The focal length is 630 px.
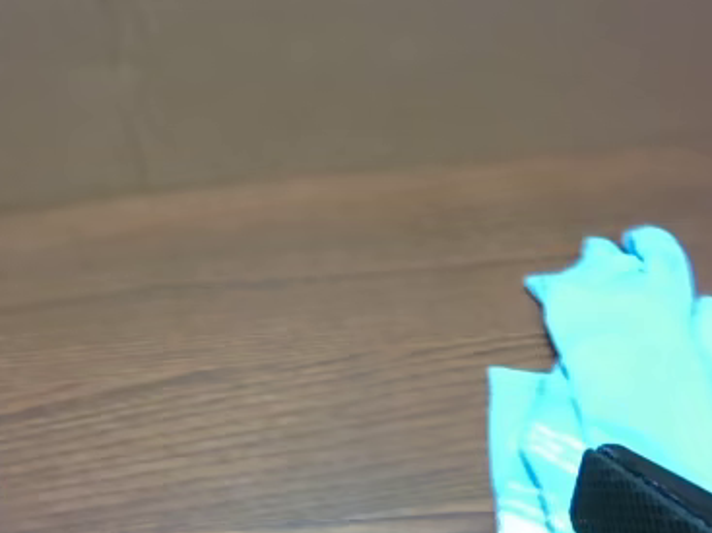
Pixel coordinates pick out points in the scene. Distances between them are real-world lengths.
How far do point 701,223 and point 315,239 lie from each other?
1.047 feet

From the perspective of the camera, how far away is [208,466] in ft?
1.211

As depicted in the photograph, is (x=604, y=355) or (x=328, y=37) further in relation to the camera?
(x=328, y=37)

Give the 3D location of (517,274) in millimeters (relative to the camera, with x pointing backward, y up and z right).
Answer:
(-506, -6, 122)

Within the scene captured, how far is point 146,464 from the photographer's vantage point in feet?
1.213

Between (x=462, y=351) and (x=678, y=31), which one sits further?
(x=678, y=31)

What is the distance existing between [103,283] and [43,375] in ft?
0.330

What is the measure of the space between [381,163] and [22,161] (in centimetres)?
35.6

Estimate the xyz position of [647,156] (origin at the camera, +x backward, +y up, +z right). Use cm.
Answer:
(-64.7, 10.9, 28.1)

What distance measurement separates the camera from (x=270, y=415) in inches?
15.71

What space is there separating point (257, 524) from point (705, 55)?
586mm

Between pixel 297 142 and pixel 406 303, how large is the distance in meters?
0.221

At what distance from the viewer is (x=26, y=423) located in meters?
0.392

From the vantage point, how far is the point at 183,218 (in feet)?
1.903

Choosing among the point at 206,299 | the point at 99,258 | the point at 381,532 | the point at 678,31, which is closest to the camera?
the point at 381,532

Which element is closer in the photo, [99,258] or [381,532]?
[381,532]

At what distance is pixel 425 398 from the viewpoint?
410 millimetres

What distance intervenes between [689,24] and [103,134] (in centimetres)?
55.4

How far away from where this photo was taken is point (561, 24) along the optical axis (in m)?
0.585

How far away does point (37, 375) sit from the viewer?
16.75 inches

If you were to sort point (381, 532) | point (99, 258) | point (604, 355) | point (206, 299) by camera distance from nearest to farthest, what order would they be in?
point (381, 532), point (604, 355), point (206, 299), point (99, 258)

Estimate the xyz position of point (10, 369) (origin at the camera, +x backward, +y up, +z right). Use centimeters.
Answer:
(-42.9, -7.5, -24.9)

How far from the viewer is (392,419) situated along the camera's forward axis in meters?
0.397
